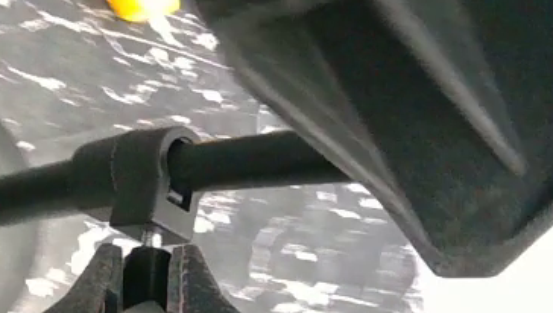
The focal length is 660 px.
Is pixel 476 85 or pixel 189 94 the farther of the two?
pixel 189 94

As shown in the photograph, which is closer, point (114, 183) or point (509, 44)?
point (509, 44)

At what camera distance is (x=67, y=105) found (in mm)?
314

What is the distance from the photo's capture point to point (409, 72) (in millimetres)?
98

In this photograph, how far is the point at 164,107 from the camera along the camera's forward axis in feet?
1.227

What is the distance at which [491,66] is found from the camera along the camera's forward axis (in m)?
0.092

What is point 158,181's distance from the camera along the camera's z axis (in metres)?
0.147

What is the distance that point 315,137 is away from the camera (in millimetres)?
102

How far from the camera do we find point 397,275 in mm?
590

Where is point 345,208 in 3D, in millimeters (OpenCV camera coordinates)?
(52, 42, 533)

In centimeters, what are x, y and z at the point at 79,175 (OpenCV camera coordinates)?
(-5.0, 0.5, 16.1)

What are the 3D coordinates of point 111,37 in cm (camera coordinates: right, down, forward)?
(-8.9, -6.4, 34.8)

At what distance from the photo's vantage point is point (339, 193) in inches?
20.78

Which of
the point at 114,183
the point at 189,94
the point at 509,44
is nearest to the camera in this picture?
the point at 509,44

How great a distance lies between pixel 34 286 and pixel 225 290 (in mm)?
137

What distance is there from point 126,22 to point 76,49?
0.044 m

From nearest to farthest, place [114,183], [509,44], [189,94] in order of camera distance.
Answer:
[509,44] → [114,183] → [189,94]

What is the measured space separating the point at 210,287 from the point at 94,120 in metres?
0.235

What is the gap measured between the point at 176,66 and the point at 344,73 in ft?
0.977

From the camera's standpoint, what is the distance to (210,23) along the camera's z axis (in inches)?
3.19

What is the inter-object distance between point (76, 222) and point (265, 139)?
19.1cm
